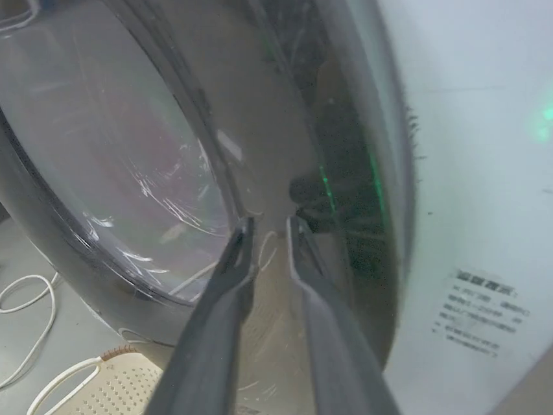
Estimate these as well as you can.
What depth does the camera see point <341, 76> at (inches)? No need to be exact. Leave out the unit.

4

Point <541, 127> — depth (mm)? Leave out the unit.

93

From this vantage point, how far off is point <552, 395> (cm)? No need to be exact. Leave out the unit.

53

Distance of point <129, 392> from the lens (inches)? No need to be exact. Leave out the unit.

20

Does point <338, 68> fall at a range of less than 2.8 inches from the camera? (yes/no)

No.

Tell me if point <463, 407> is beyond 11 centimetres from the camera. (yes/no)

Yes.

